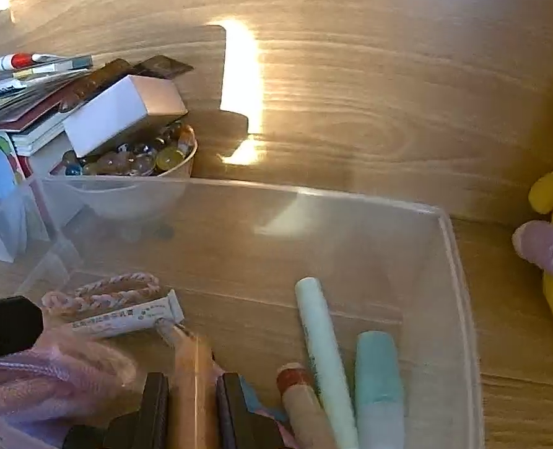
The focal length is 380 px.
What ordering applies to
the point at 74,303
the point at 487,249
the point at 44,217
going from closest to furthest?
the point at 74,303 → the point at 44,217 → the point at 487,249

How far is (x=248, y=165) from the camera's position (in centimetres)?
33.4

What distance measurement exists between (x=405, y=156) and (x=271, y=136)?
0.111 m

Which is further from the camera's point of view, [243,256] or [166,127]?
[166,127]

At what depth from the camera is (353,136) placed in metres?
0.300

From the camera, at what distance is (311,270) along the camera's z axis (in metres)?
0.224

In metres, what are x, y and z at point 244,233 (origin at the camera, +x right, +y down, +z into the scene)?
(-0.018, 0.005, 0.219)

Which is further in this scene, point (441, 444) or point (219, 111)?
point (219, 111)

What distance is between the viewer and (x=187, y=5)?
0.857 ft

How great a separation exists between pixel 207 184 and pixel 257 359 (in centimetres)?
9.7

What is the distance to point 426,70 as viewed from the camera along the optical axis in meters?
0.255

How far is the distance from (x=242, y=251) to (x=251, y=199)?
1.52 inches

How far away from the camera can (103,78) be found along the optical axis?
244 millimetres

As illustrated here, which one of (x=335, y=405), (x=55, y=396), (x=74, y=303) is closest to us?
(x=55, y=396)

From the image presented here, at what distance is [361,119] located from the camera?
0.955 feet

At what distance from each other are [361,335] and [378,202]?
7.0 cm

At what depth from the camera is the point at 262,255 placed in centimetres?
22.5

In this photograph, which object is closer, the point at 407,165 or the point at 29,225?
the point at 29,225

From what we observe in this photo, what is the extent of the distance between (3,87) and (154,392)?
0.252m

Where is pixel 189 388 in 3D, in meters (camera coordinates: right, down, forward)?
(-0.024, 0.047, 0.101)

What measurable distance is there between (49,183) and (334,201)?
0.584 ft

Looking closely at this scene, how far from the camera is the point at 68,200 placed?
231mm

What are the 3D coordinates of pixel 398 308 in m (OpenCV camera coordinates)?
(0.074, 0.046, 0.217)
